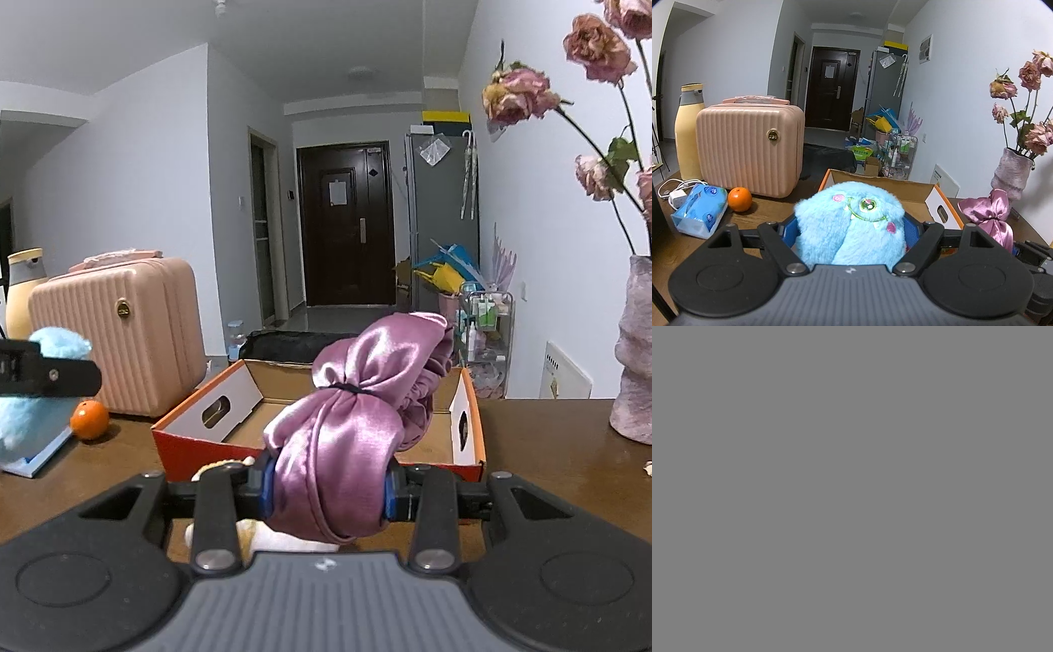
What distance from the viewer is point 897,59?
250.8 cm

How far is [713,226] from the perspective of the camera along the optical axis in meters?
0.295

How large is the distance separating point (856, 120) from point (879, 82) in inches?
62.91

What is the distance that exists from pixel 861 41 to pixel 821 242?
4.833 metres

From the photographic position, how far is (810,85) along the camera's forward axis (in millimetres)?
4264

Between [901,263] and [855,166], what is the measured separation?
1159 millimetres

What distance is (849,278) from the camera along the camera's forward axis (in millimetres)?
55

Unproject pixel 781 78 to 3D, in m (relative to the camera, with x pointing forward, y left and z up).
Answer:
(2.687, 1.150, 1.471)

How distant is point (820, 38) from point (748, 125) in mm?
4593

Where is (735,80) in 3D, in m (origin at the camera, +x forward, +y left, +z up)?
(2.161, 1.707, 1.289)

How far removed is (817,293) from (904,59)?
312.1cm

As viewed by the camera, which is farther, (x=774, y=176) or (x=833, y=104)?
(x=833, y=104)

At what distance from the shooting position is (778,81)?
2.579 m

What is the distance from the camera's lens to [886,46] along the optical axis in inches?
100.94

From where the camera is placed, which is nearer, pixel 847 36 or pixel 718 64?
pixel 718 64

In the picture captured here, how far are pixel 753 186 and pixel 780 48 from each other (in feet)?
9.072

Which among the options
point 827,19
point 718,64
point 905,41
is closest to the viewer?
point 718,64

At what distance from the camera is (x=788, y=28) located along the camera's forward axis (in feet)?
7.537

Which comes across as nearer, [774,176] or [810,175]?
[774,176]

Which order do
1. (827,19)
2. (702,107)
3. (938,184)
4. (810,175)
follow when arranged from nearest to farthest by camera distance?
1. (702,107)
2. (810,175)
3. (938,184)
4. (827,19)

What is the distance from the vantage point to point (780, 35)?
214.0cm

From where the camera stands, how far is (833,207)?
0.121 m

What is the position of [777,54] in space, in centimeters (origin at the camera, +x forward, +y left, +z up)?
(225.2, 109.6, 166.5)
